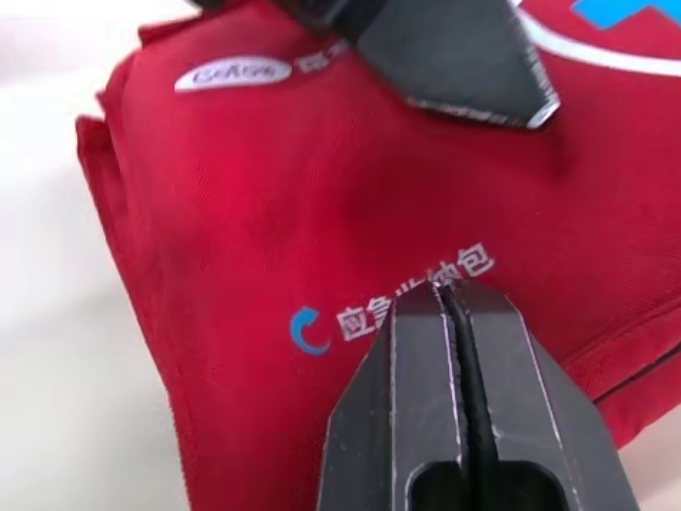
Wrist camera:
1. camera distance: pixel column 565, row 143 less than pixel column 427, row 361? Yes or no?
no
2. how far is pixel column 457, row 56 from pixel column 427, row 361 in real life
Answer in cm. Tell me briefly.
Roughly 8.0cm in a straight line.
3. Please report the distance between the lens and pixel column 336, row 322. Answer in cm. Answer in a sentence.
That's 10.6cm.
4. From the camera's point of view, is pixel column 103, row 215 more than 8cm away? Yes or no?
yes
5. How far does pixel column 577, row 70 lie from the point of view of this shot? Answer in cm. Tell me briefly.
Roughly 11.6cm.
